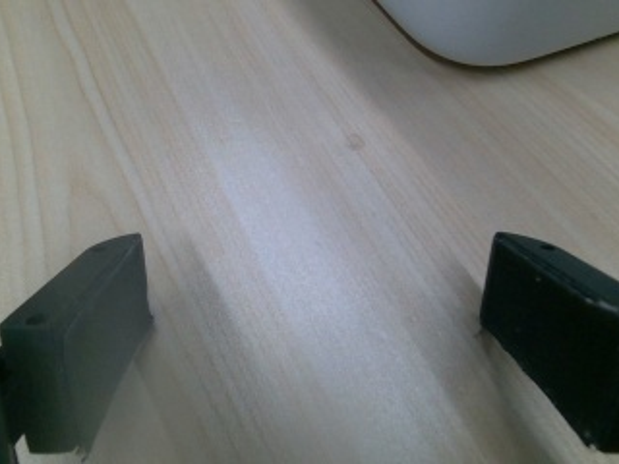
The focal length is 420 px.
Along the camera's viewing axis, the spot at pixel column 575, row 376 is 6.5 cm out.
The photo places the spot at pixel column 312, row 134 at a depth of 12.8 cm.
From where the picture was taken, the spot at pixel column 356, row 163 is about 12.4 cm away.
In this image, the depth of the spot at pixel column 74, row 118 is roughly 12.8 cm.
The distance from the camera to the spot at pixel column 521, row 207 is 11.9 cm.
